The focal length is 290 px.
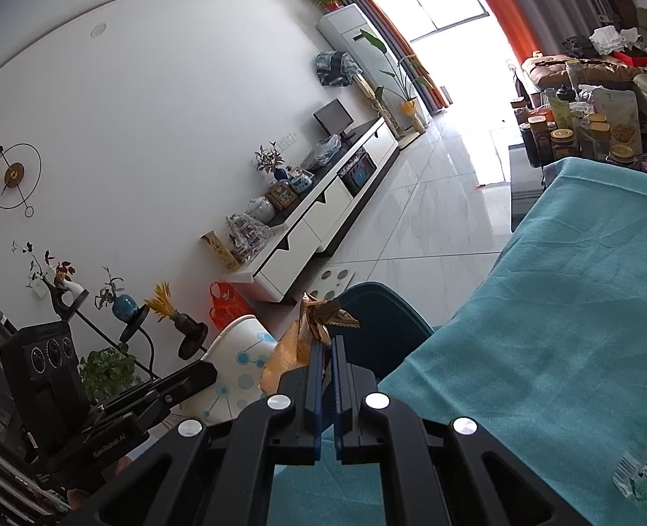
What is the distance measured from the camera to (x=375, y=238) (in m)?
1.62

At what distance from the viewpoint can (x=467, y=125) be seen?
2.07 metres

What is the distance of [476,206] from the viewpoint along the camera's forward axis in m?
1.30

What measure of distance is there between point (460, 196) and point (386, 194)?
633mm

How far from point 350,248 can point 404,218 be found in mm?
373

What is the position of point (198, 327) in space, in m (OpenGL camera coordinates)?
(-0.622, -0.314, -1.289)

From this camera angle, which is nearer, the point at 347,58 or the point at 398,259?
the point at 398,259

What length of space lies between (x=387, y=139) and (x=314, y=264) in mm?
1373

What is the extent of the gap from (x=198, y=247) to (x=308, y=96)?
159.8 centimetres

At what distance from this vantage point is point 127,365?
0.99m

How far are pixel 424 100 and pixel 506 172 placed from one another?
1771 mm

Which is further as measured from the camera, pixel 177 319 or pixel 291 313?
pixel 291 313

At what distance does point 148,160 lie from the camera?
4.490 ft

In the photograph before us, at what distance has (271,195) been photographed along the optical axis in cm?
175.2

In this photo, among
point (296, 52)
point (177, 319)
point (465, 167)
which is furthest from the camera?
point (296, 52)

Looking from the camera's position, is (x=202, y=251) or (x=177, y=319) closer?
(x=177, y=319)

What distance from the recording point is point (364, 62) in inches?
89.56

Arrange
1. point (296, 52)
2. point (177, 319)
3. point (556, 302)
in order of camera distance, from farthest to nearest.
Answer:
point (296, 52) → point (177, 319) → point (556, 302)

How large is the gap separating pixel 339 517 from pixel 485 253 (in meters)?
1.17

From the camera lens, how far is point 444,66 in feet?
7.90

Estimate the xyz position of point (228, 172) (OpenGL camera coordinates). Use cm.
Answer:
(-61.3, 59.1, -169.8)

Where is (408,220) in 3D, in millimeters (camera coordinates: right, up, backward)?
(485, 246, -1571)

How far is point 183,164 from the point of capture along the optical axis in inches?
59.23
